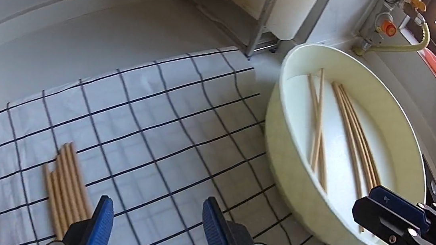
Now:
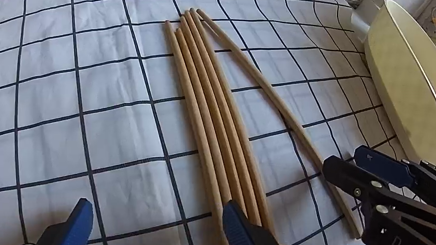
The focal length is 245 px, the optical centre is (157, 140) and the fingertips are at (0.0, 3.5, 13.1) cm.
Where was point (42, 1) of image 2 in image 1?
out of view
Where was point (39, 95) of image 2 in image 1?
out of view
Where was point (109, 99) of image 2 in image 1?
[13, 240]
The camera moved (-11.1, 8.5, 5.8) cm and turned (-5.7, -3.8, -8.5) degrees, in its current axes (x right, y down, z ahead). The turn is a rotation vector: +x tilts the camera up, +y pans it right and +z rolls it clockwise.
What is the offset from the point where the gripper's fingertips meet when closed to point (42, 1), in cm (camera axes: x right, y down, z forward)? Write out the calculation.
In image 1: out of view, so can't triangulate
Depth by eye: about 18.5 cm
Right of the camera: about -10.8 cm
Down from the camera: about -13.1 cm
Offset = (right, down, depth) - fingertips = (-10.8, -13.1, 18.5) - (0.0, 3.5, 13.1) = (-10.8, -16.6, 5.4) cm
Between the fingers? no
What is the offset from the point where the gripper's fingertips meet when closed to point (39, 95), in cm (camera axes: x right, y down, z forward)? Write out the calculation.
In image 1: out of view, so can't triangulate
Depth by eye: about 15.4 cm
Right of the camera: about -8.2 cm
Down from the camera: about -3.1 cm
Offset = (right, down, depth) - fingertips = (-8.2, -3.1, 15.4) - (0.0, 3.5, 13.1) = (-8.2, -6.6, 2.3) cm
Between the fingers? no
